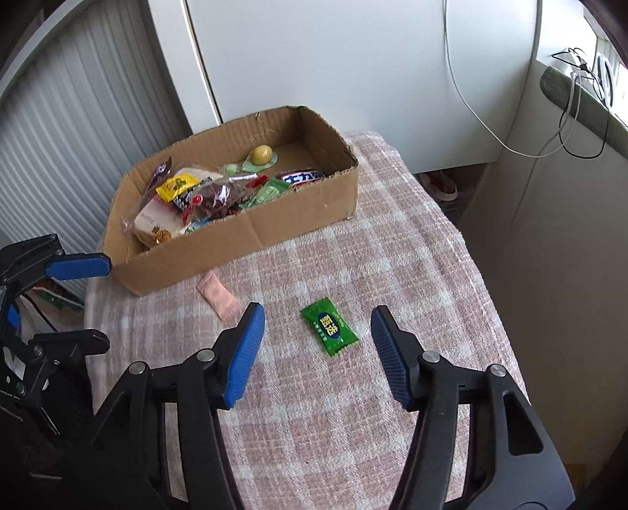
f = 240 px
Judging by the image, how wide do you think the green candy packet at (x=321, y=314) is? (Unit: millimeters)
~22 millimeters

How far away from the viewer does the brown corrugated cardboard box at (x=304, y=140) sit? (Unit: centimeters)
~31.2 centimeters

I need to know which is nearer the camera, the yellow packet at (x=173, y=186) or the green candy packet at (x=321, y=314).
The green candy packet

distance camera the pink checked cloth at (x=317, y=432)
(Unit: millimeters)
~136 millimeters

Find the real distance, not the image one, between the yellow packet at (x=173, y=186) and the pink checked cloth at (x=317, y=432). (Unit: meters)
~0.258 meters

